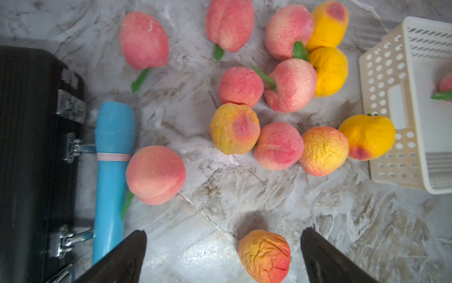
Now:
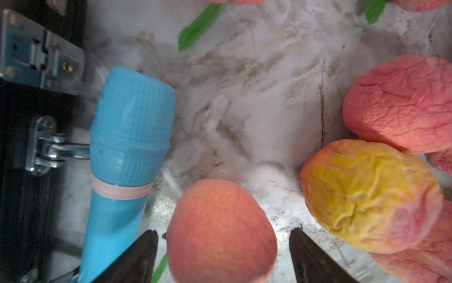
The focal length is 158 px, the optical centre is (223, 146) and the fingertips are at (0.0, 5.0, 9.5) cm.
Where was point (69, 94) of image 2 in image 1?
[80, 123]
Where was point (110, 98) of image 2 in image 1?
[102, 113]
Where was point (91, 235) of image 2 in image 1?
[101, 183]
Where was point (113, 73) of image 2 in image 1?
[102, 104]
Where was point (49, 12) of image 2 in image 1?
[71, 88]
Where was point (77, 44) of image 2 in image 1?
[82, 100]
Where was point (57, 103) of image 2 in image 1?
[75, 127]
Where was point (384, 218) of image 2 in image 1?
[228, 127]
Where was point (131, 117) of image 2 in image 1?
[113, 118]
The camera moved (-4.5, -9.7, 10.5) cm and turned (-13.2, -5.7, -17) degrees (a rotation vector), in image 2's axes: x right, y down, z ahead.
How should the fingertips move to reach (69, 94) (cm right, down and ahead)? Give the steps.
Same point in image 1: (80, 123)
Lens distortion: small
Corrected for the turn = (80, 123) rotated by (13.2, 5.7, 17) degrees = (113, 48)
Parallax in y = 48 - 94 = -46 px
Pixels from centre = 48 - 146 = -98 px
Depth = (focal length · move down - pixels from centre · move ahead) / parallax = (158 · (-9.7) - (-98) · 10.5) / (-46) = (-1532.6 - (-1029)) / (-46) = -503.6 / (-46) = 10.9 cm
Right of the camera ≈ -10.6 cm
Down from the camera ≈ -3.4 cm
Offset = (right, down, depth) - fingertips = (-10.6, -3.4, 10.9) - (0.0, 5.0, 9.5) = (-10.6, -8.4, 1.4) cm
Is that point where the fingertips would close? no
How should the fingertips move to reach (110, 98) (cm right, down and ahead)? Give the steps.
Same point in image 1: (102, 113)
Lens distortion: small
Corrected for the turn = (102, 113) rotated by (13.2, 5.7, 17) degrees = (135, 42)
Parallax in y = 42 - 98 = -56 px
Pixels from centre = 42 - 146 = -104 px
Depth = (focal length · move down - pixels from centre · move ahead) / parallax = (158 · (-9.7) - (-104) · 10.5) / (-56) = (-1532.6 - (-1092)) / (-56) = -440.6 / (-56) = 7.9 cm
Right of the camera ≈ -5.6 cm
Down from the camera ≈ -2.2 cm
Offset = (right, down, depth) - fingertips = (-5.6, -2.2, 7.9) - (0.0, 5.0, 9.5) = (-5.6, -7.2, -1.6) cm
Is that point where the fingertips would close? no
